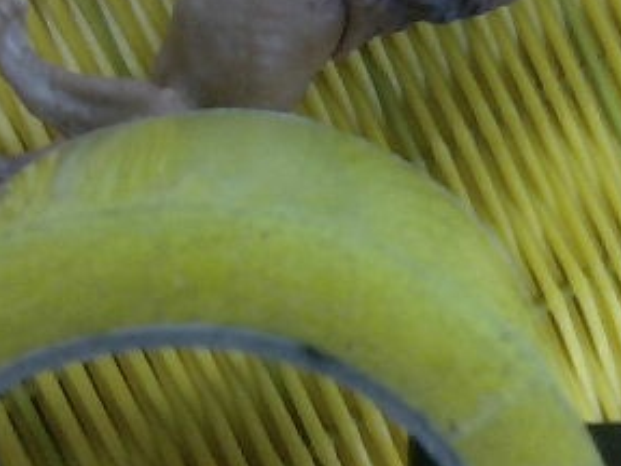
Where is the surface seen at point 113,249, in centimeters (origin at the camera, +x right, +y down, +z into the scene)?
(-2.1, 0.2, 11.1)

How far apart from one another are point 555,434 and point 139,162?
0.060 metres

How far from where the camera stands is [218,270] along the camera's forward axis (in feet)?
0.362

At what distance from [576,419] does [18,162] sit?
0.396ft

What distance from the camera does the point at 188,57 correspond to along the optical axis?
0.176m

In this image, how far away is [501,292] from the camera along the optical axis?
0.132m

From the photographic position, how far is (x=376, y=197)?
0.424 ft

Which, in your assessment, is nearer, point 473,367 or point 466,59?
point 473,367

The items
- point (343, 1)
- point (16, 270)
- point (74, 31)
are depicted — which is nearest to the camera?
point (16, 270)

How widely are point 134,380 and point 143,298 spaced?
10.5 cm

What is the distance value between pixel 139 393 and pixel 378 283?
0.366 ft

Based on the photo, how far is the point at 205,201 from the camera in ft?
0.374

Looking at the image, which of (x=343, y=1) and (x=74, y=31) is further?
(x=74, y=31)

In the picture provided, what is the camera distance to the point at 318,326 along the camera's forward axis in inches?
4.42

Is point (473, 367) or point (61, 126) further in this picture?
point (61, 126)

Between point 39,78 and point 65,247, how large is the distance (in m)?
0.077

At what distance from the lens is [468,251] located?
13.7 cm

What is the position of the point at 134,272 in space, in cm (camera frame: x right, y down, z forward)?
(-1.8, 0.4, 11.1)

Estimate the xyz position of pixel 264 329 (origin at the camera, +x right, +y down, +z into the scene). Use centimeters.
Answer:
(-0.5, 1.0, 11.2)

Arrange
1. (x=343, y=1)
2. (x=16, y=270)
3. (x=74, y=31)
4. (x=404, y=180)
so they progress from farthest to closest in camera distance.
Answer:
(x=74, y=31) > (x=343, y=1) > (x=404, y=180) > (x=16, y=270)

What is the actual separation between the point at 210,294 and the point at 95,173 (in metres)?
0.025

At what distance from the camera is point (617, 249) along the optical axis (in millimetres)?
214

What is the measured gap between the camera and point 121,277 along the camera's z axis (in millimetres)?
111
